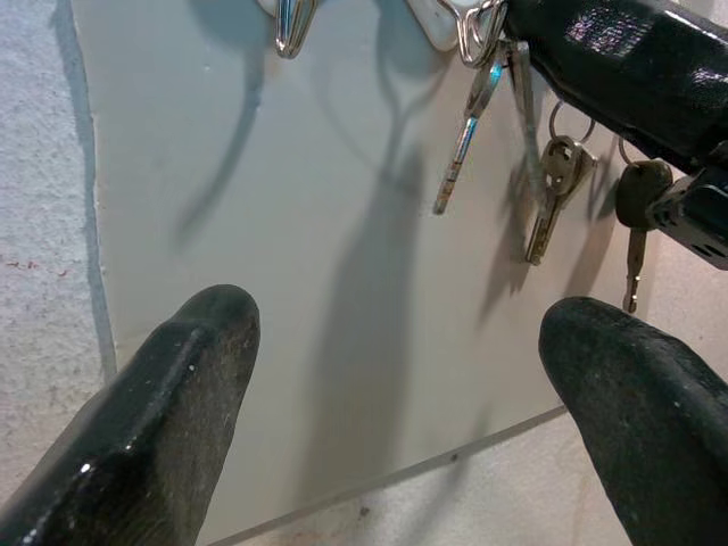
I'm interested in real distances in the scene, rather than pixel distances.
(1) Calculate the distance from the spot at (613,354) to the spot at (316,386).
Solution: 113 mm
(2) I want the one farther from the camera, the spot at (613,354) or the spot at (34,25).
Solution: The spot at (34,25)
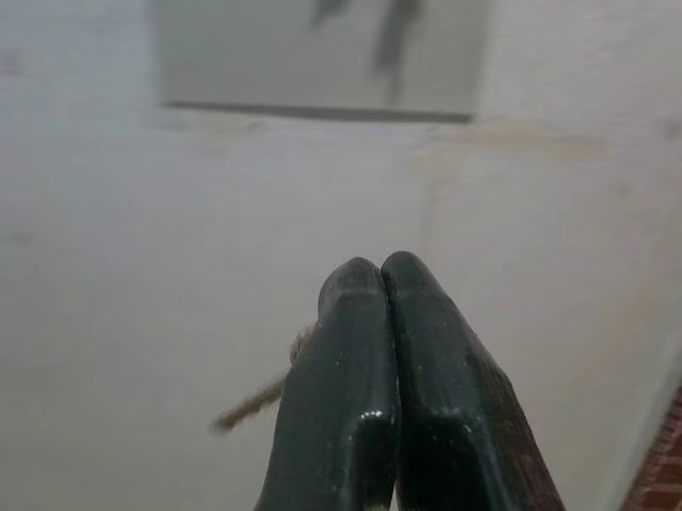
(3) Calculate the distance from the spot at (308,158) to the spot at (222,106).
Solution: 94 mm
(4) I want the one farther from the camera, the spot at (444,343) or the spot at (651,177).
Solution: The spot at (651,177)
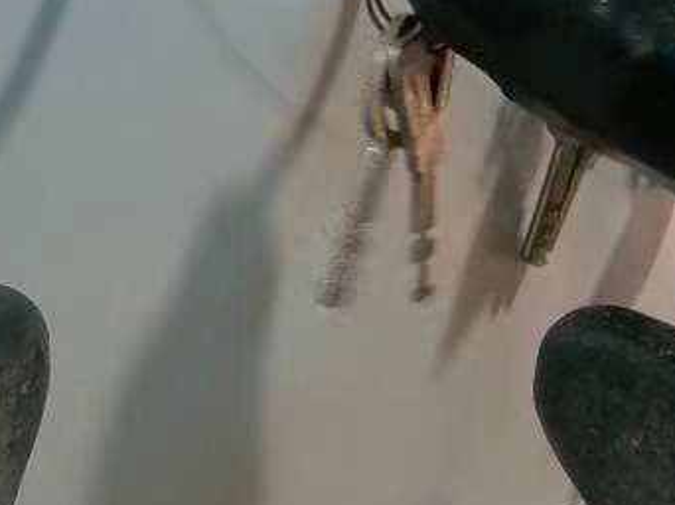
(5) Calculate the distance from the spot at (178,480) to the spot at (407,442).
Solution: 66 mm
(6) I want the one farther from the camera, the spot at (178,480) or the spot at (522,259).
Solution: The spot at (522,259)
